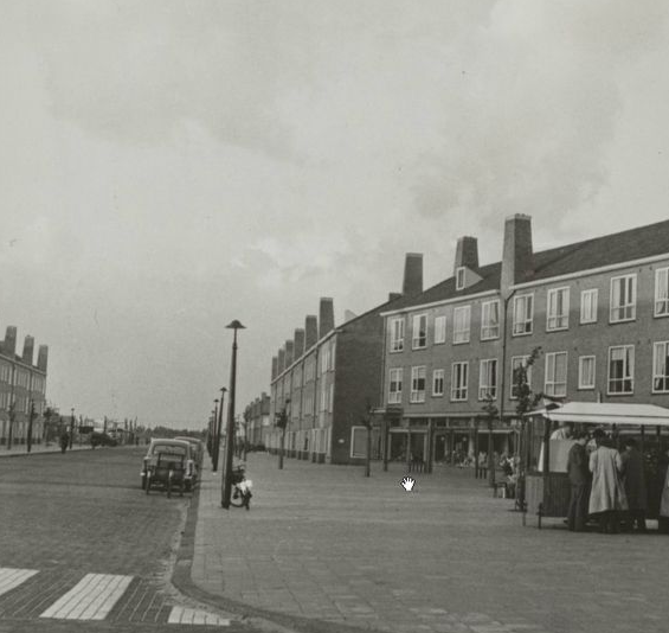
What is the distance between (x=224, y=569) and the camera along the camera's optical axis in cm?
1209

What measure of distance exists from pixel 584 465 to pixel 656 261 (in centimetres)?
2350

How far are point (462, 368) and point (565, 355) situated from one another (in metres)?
9.25

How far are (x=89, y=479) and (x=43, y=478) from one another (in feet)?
5.63

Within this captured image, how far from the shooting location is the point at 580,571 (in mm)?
12321

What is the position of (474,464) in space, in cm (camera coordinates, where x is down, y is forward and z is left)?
(657, 4763, -623)

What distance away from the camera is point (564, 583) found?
11169 mm

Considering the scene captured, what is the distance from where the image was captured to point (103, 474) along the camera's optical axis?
3929 centimetres

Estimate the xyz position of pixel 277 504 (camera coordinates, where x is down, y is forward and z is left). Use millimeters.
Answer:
(4246, 24288, 1284)

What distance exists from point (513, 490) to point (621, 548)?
1282 centimetres

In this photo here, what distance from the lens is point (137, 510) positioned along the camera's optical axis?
22878 mm

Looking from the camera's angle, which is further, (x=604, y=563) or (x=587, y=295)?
(x=587, y=295)

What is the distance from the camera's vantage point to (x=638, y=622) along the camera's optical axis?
8.86 meters

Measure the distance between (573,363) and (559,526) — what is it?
2778 centimetres

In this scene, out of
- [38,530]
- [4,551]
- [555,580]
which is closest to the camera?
[555,580]

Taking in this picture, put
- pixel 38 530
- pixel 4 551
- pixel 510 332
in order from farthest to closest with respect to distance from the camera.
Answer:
pixel 510 332, pixel 38 530, pixel 4 551

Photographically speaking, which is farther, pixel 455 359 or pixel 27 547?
pixel 455 359

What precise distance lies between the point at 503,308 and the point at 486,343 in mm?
2084

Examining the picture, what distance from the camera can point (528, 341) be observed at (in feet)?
166

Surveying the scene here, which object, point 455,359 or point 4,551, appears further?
point 455,359

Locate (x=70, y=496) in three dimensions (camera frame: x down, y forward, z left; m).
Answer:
(4.26, 25.69, 6.27)

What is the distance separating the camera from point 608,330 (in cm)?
4487

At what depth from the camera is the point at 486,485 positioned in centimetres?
3708
